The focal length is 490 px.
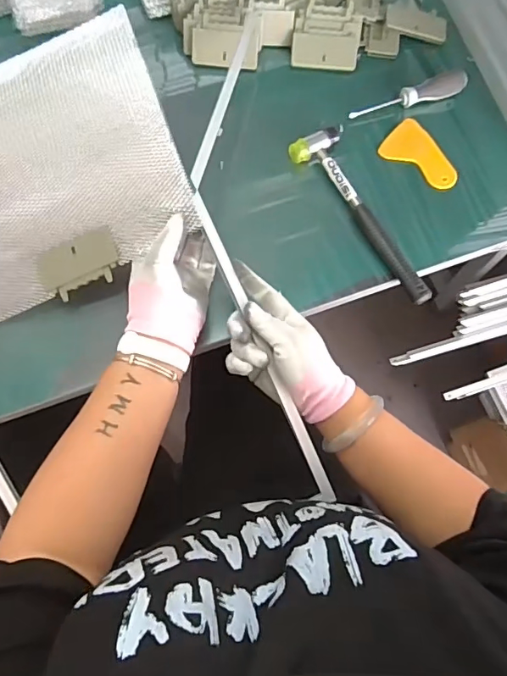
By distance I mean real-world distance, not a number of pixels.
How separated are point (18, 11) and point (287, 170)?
0.721 meters

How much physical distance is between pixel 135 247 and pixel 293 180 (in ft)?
2.708

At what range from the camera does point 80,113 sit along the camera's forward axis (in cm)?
54.5

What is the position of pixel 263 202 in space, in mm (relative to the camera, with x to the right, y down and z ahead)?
(26, -357, 1272)

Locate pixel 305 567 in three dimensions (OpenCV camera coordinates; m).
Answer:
(0.032, 0.142, 0.301)

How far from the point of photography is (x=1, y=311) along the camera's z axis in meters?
0.514

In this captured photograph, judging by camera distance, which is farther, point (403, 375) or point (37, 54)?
point (403, 375)

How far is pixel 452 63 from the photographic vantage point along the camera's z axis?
0.688 meters

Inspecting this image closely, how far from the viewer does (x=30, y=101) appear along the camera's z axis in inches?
22.16

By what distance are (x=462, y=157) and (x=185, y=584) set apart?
2.333ft

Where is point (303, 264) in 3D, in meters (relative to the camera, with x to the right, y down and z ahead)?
(0.134, -0.195, 1.293)

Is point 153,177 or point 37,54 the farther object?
point 37,54

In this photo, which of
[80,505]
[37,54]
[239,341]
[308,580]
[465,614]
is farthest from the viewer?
[37,54]

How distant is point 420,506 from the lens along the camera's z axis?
1.509ft

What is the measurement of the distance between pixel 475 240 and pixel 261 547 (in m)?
0.596

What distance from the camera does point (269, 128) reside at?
1.167 m

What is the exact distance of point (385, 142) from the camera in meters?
0.603

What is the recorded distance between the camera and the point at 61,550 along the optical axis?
36.9cm

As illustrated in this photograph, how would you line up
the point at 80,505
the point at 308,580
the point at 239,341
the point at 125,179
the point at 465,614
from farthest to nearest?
the point at 125,179 → the point at 239,341 → the point at 80,505 → the point at 308,580 → the point at 465,614

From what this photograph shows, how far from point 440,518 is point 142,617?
11.49 inches

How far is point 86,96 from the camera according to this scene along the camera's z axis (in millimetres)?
545

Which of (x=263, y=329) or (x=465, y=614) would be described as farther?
(x=263, y=329)

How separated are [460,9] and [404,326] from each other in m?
0.743
